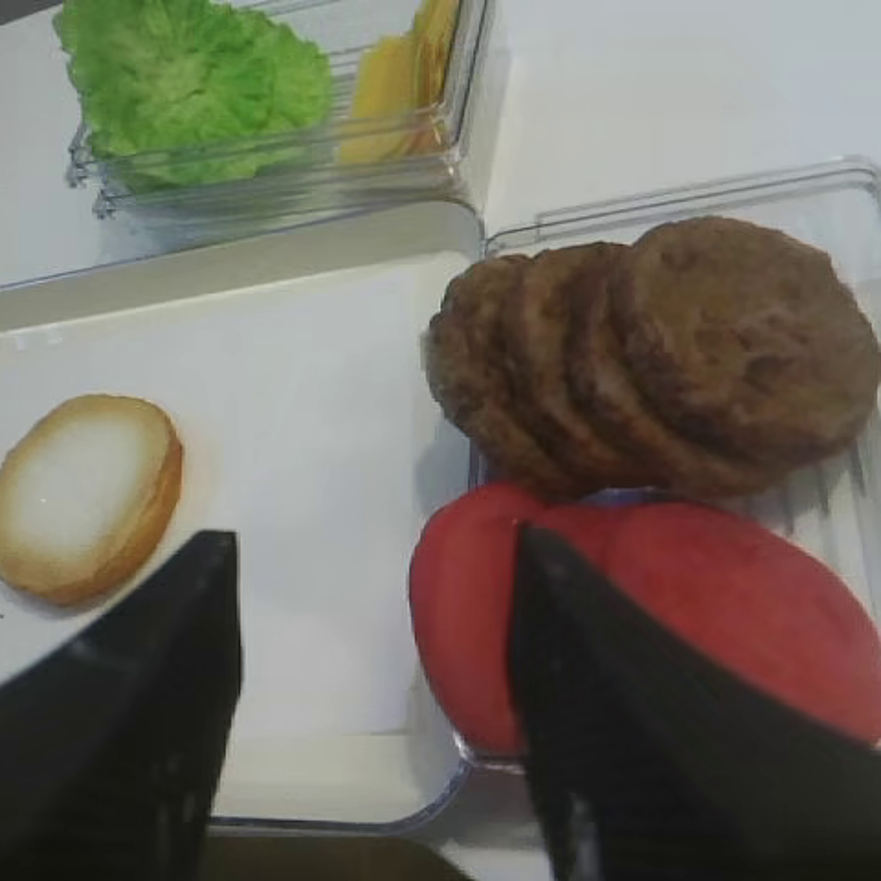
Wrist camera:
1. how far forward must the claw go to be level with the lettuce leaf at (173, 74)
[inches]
15 in.
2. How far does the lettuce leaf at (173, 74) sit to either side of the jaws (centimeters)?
10 cm to the left.
